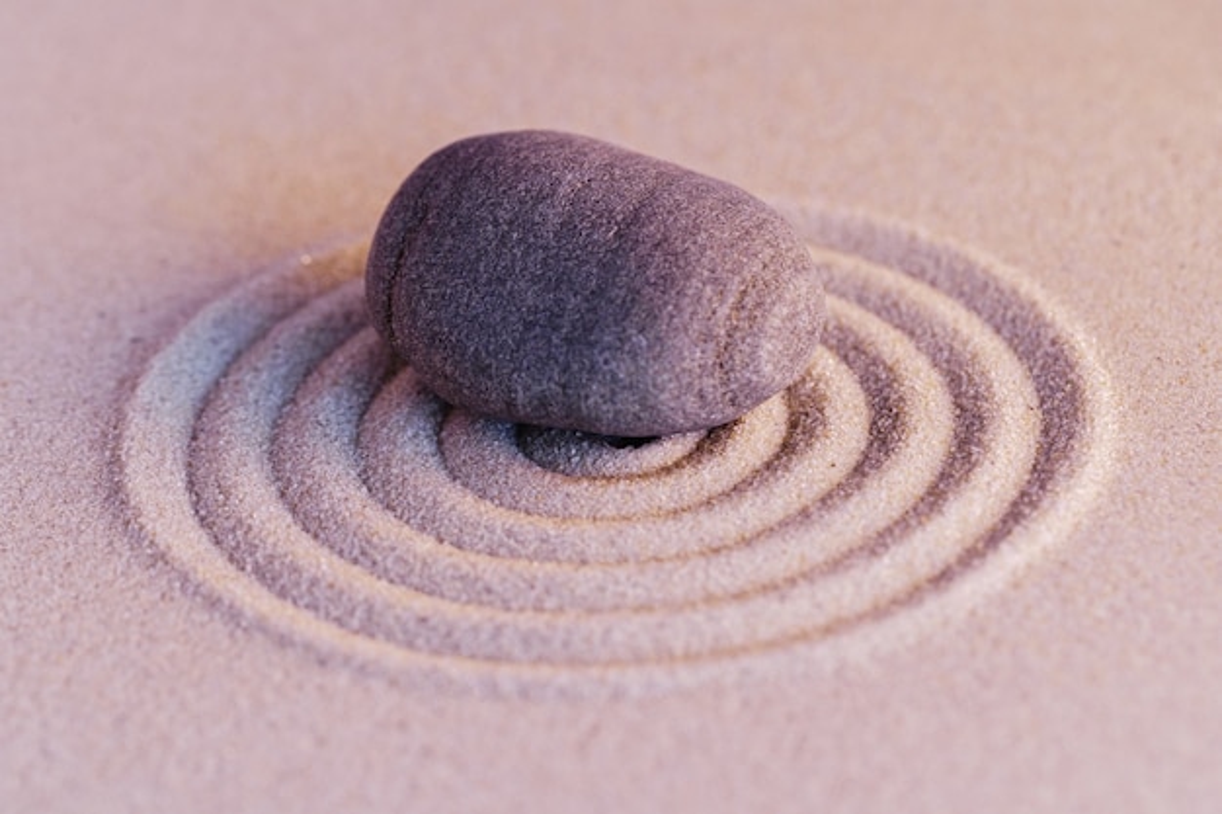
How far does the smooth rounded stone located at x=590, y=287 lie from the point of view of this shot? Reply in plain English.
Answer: 286 mm.
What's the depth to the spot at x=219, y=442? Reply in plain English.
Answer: Around 309 mm.
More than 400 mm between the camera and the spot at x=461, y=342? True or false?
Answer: false
